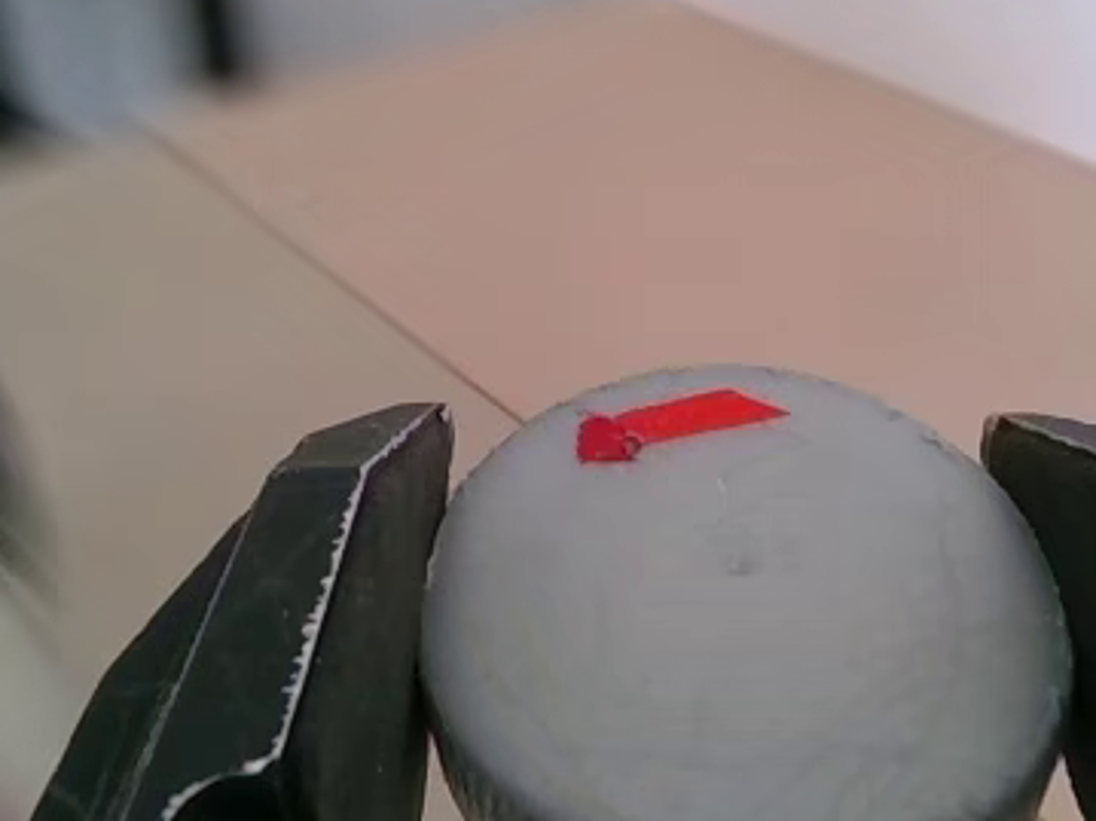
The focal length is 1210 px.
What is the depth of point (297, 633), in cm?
6.4
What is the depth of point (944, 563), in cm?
8.6
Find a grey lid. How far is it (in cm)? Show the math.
Position in the image: (749, 669)
Edges: (424, 608), (1057, 728)
Size in pixels = √((1057 - 424)² + (728 - 608)²) = 644 px
Physical size ≈ 4.3 cm
Depth = focal length × physical size / size in pixels = 1210 × 4.3 / 644 = 8.1 cm
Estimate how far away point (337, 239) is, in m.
0.530
